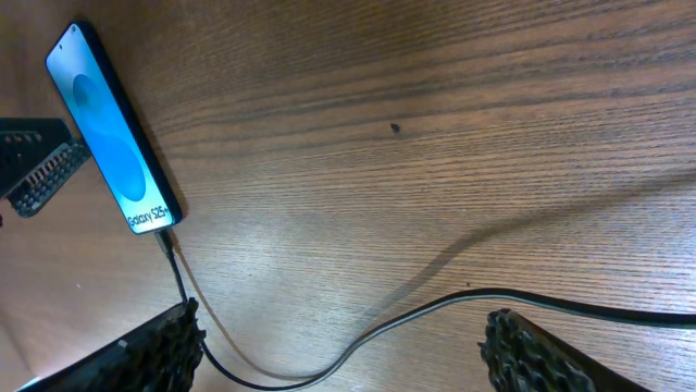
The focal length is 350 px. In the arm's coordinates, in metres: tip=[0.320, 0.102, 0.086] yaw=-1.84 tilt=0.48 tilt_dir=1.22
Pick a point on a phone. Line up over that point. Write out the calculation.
Phone: pixel (78, 64)
Going straight down, the gripper lands at: (436, 201)
Offset right in the image ≈ -0.271 m
Offset up in the image ≈ 0.058 m
Image right, in the arm's axes = (cos(yaw), sin(yaw)) = (cos(-1.84), sin(-1.84)) = (-0.266, -0.964)
Image up, in the arm's axes = (-sin(yaw), cos(yaw)) = (0.964, -0.266)
Move = offset right · image right + offset up · image up = -0.271 · (-0.266, -0.964) + 0.058 · (0.964, -0.266) = (0.128, 0.246) m
New position = tip + move = (0.320, 0.102) + (0.128, 0.246) = (0.448, 0.348) m
Length of the move = √(0.128² + 0.246²) = 0.277 m
Already lined up (within 0.02 m)? 0.277 ≥ 0.02, so no
